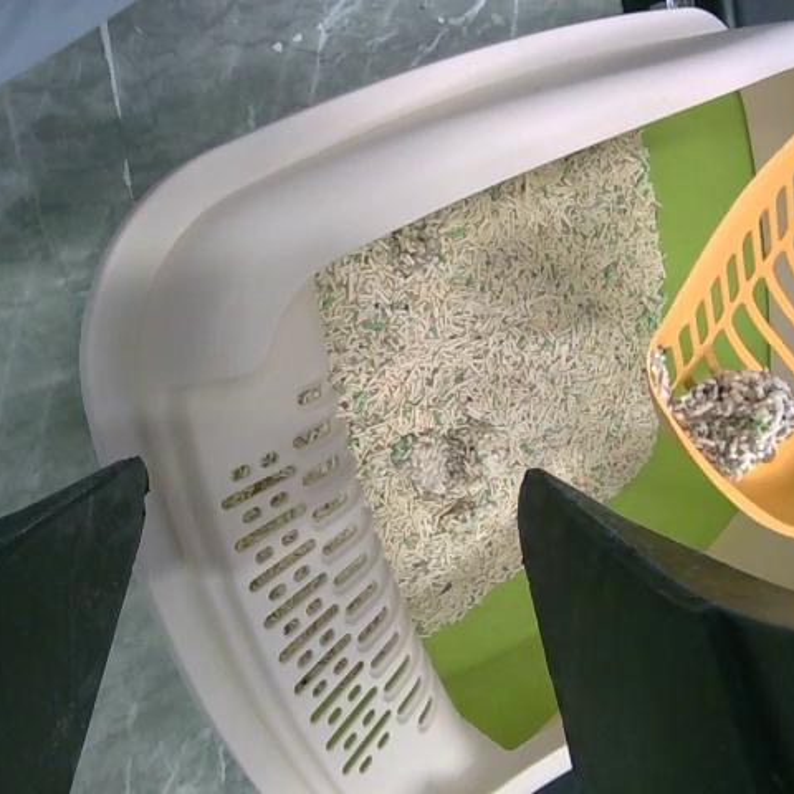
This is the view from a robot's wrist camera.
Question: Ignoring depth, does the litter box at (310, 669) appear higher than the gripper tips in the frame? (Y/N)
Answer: N.

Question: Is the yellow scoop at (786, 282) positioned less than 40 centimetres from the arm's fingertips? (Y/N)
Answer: Y.

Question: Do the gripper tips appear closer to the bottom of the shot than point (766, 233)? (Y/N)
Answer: Y.

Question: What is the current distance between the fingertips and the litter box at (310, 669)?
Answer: The gap is 3.2 inches.

